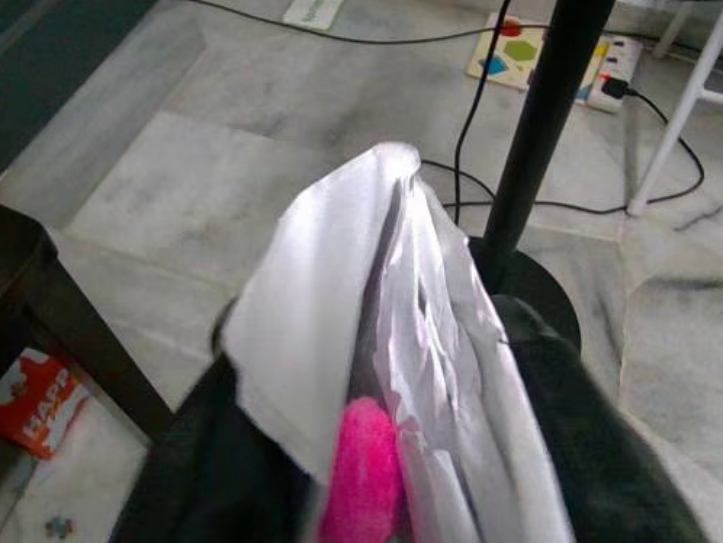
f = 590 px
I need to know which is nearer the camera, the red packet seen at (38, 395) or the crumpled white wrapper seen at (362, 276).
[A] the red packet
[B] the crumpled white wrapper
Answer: B
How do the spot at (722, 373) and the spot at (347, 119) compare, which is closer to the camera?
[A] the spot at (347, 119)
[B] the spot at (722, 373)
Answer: B
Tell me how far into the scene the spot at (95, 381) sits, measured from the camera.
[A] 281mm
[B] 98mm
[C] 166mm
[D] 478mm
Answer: D
